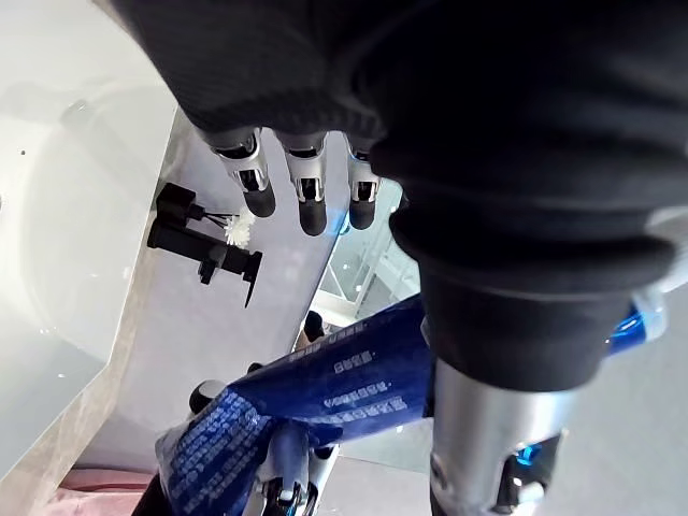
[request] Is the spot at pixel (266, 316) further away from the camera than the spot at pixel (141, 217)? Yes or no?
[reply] Yes
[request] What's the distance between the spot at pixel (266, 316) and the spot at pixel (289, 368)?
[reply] About 21.6 inches
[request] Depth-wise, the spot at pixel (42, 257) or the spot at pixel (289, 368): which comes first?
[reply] The spot at pixel (289, 368)
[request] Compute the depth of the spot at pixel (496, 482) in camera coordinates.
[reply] About 3.2 inches
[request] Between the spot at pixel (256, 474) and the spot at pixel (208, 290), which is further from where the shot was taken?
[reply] The spot at pixel (208, 290)
